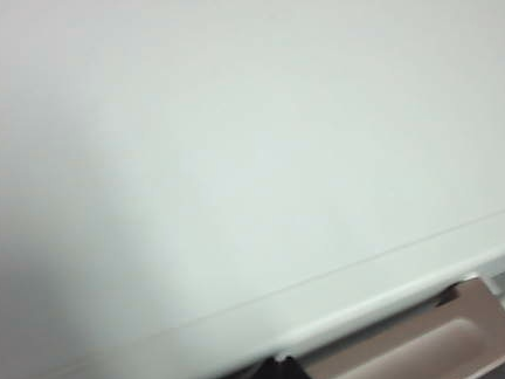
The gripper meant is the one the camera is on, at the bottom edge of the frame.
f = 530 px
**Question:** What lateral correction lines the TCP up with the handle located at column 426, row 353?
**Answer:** right 39 millimeters

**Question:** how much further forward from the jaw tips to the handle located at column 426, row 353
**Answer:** 24 millimeters

